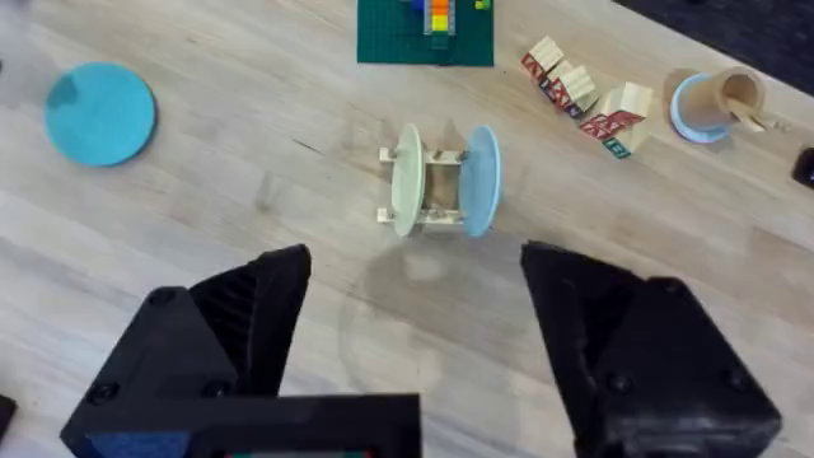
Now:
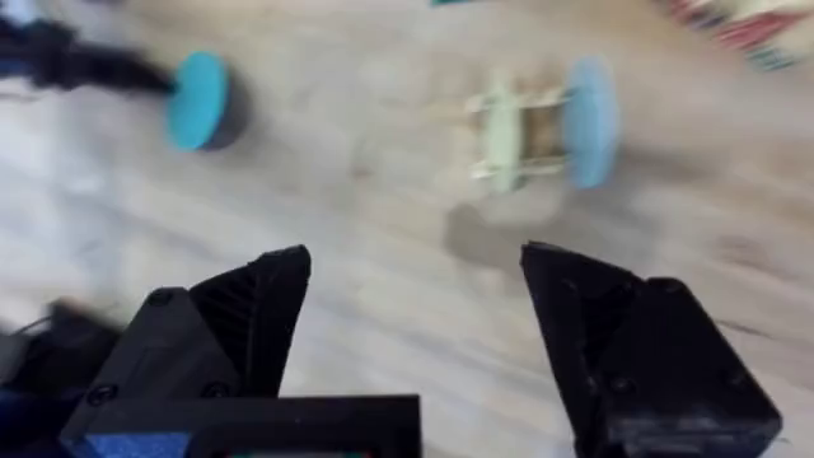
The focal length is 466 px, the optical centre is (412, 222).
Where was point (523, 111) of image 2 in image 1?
[426, 166]
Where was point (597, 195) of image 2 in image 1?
[482, 247]
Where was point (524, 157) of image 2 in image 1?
[423, 207]
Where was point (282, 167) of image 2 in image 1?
[183, 195]
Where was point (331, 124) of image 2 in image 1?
[241, 158]
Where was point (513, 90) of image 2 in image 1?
[420, 147]
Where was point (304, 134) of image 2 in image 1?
[211, 164]
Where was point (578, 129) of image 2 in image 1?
[470, 187]
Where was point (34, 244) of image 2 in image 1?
out of view
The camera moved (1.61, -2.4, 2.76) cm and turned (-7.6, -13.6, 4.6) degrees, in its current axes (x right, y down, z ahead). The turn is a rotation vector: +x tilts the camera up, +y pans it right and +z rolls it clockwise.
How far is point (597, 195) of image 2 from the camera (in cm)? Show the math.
Match in image 1: (482, 247)
Lens distortion: small
Corrected for the turn = (482, 247) rotated by (7.6, 13.6, -4.6) degrees = (601, 174)
Shift in y = 174 − 195 = -21 px
Pixels from centre = 174 − 222 = -48 px
Depth = (focal length × move down − pixels from centre × move ahead) ÷ shift = (466 × (-2.4) − (-48) × 2.76) ÷ (-21) = (-1118.4 − (-132.48)) ÷ (-21) = -985.92 ÷ (-21) = 46.9 cm
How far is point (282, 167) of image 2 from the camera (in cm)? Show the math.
Match in image 1: (183, 195)
Lens distortion: small
Corrected for the turn = (183, 195) rotated by (7.6, 13.6, -4.6) degrees = (302, 150)
Shift in x = 302 − 282 = 20 px
Pixels from centre = 302 − 412 = -110 px
Depth = (focal length × move right − pixels from centre × move ahead) ÷ shift = (466 × 1.61 − (-110) × 2.76) ÷ 20 = (750.26 − (-303.6)) ÷ 20 = 1053.86 ÷ 20 = 52.7 cm
